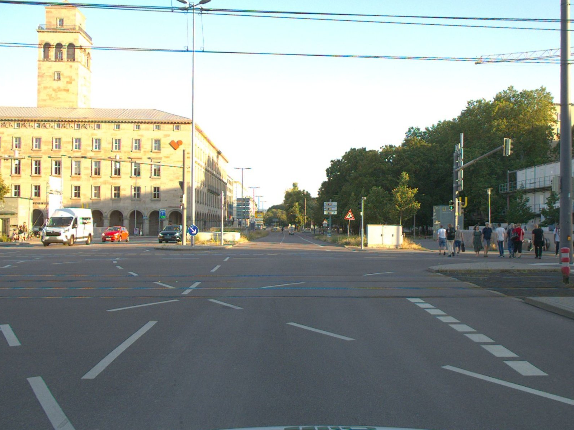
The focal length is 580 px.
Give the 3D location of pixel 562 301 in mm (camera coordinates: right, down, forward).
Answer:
(4699, 1410, 9796)

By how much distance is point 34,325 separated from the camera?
8.23 metres

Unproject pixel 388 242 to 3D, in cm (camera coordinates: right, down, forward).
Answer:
(801, 204, 4553)

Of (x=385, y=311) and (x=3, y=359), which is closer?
(x=3, y=359)

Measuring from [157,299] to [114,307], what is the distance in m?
1.26

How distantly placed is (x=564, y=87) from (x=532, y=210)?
44398mm

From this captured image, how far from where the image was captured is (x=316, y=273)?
669 inches

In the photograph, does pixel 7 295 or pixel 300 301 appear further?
pixel 7 295

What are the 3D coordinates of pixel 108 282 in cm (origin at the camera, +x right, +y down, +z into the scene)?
(-434, 156, 1420)

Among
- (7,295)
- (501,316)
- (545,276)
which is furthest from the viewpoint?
(545,276)

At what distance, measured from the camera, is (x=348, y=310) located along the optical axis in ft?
31.4

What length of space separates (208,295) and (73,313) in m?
2.91

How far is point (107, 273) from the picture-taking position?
54.9ft

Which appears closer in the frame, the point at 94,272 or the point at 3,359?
the point at 3,359

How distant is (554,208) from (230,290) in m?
51.1

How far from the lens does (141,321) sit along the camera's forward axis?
8525 millimetres

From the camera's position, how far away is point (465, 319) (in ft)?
28.7

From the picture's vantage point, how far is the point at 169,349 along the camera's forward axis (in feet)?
22.0

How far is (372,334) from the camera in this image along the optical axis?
295 inches

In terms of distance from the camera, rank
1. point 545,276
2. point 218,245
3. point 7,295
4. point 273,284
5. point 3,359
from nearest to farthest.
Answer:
point 3,359 → point 7,295 → point 273,284 → point 545,276 → point 218,245

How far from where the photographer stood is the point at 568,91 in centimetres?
2209

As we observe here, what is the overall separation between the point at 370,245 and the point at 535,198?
106 feet

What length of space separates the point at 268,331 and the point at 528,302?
5.26 metres
